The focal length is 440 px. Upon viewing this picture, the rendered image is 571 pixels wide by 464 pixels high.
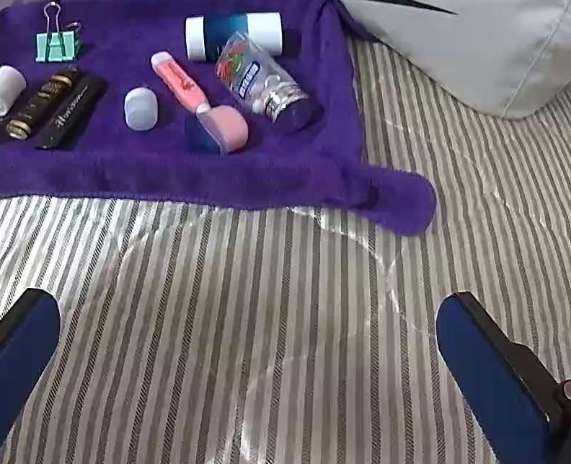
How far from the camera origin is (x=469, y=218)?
0.866 feet

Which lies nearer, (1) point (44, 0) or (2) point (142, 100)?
(2) point (142, 100)

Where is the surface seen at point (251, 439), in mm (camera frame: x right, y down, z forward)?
(-14, 97, 191)

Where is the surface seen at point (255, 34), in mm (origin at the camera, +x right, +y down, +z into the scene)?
(-21, -147, 310)

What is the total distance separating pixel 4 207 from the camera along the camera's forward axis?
25.7cm

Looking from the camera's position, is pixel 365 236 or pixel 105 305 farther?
pixel 365 236

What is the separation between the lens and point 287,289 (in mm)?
237

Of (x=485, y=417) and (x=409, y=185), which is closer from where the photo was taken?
(x=485, y=417)

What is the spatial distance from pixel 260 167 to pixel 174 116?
10.1 cm

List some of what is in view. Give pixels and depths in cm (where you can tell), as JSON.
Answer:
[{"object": "clear bottle", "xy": [263, 86]}, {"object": "small white cap", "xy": [140, 110], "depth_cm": 27.8}, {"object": "green binder clip", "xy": [57, 46], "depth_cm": 32.8}, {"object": "blue-white bottle", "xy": [238, 42], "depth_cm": 28.9}, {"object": "purple towel", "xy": [122, 172], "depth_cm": 24.1}, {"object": "pink pen", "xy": [183, 84], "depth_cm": 30.0}]

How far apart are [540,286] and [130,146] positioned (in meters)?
0.279

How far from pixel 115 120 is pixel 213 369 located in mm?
191

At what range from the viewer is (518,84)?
0.914ft

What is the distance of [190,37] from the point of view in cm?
30.6

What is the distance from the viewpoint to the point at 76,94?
294 millimetres

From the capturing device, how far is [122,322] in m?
0.221

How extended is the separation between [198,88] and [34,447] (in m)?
0.254

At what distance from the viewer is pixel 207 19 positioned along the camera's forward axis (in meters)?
0.308
